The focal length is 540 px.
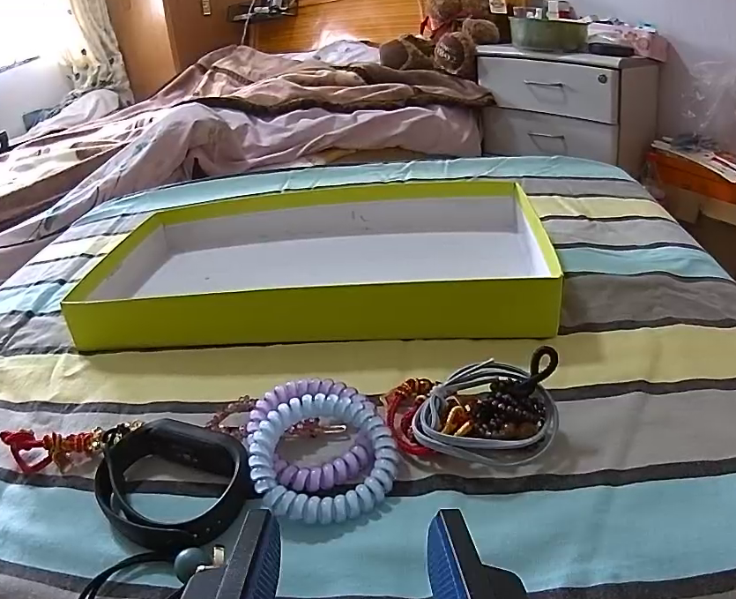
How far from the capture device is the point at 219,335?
0.280 m

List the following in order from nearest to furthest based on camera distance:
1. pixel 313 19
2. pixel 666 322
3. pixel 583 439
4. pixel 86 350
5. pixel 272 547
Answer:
pixel 272 547, pixel 583 439, pixel 666 322, pixel 86 350, pixel 313 19

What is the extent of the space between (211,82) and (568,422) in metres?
2.200

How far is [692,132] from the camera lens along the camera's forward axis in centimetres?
135.3

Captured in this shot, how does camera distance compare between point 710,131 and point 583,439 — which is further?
point 710,131

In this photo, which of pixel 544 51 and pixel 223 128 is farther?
pixel 544 51

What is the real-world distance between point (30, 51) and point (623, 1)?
2814 millimetres

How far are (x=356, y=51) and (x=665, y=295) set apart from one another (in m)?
1.835

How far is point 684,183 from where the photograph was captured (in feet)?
4.234

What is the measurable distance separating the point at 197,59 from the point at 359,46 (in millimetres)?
882

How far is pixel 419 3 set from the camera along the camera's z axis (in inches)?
71.33

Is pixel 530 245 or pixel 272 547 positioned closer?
pixel 272 547

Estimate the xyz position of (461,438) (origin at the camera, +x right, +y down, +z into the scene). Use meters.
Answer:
(0.033, 0.048, 0.183)

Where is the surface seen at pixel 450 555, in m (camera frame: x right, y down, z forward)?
(0.016, 0.048, 0.095)

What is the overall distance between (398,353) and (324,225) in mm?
167

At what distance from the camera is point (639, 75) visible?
48.22 inches

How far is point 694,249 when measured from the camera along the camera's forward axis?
34.0cm

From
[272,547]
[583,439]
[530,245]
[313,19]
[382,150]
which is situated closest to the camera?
[272,547]

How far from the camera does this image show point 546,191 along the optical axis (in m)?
0.450

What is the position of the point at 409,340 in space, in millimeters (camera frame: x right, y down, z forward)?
(21, 20, 272)

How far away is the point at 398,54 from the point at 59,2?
7.051 feet

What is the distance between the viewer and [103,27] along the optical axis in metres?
2.466

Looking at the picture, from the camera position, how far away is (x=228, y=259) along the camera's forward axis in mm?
380
